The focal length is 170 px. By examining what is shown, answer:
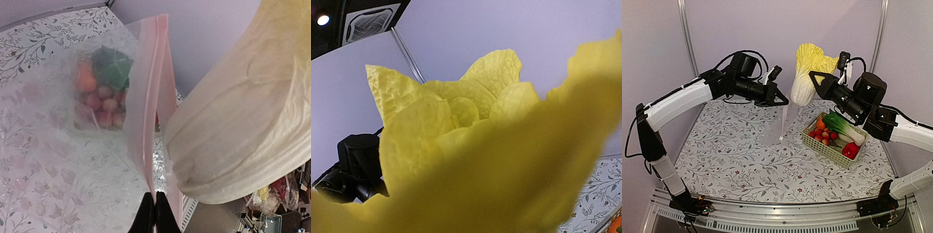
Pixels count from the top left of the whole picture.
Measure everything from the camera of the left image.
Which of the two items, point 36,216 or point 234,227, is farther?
point 234,227

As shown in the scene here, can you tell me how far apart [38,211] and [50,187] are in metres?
0.063

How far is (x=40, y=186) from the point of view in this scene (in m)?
0.273

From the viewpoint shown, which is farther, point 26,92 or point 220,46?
point 220,46

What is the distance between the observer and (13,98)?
0.956ft

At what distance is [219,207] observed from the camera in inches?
23.14

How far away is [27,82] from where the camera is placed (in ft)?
1.069

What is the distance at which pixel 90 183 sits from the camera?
346 millimetres

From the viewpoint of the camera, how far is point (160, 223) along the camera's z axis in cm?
6.1

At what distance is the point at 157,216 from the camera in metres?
0.068

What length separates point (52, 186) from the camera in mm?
289

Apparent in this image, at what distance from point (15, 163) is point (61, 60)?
0.981 ft

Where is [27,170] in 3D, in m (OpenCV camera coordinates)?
(-0.267, 0.119, 0.268)

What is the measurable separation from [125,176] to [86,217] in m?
0.148

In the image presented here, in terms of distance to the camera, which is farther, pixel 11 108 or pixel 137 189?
pixel 137 189

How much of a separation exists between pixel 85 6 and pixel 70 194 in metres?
0.668

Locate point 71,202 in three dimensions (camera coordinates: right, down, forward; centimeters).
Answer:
(-18.3, 19.5, 30.1)
